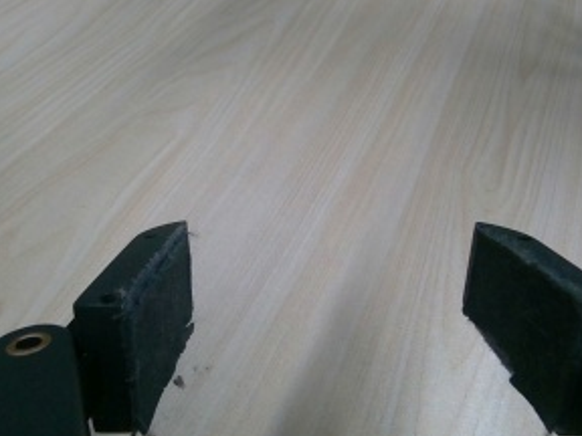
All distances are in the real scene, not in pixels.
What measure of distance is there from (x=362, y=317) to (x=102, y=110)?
180 millimetres

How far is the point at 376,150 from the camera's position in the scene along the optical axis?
0.231 metres

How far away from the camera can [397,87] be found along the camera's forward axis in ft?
0.868

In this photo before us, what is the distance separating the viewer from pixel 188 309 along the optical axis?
0.099 metres

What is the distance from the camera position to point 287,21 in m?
0.305

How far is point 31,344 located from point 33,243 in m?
0.141

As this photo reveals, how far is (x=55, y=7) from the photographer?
30.6 centimetres

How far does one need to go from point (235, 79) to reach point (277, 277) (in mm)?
137

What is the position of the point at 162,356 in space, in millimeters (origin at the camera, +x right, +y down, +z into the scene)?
(-24, 26, 82)

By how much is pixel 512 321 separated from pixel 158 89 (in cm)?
22.8

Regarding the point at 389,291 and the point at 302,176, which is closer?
the point at 389,291

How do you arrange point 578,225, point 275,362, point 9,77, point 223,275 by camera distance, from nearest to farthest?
point 275,362
point 223,275
point 578,225
point 9,77

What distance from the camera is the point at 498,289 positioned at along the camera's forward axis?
0.091m

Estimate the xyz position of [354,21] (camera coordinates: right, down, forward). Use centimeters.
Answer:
(4.4, -13.8, 30.8)

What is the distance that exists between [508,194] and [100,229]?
194 millimetres

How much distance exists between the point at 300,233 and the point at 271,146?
0.057m

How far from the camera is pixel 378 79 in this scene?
0.268 meters

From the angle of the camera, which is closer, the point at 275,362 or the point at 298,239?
the point at 275,362

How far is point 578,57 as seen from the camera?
11.49 inches

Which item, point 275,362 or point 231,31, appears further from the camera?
point 231,31

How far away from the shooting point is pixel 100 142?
228 mm

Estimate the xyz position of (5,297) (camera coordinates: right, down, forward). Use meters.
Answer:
(-0.114, 0.032, 0.173)

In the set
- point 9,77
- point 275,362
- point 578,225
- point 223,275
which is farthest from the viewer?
point 9,77
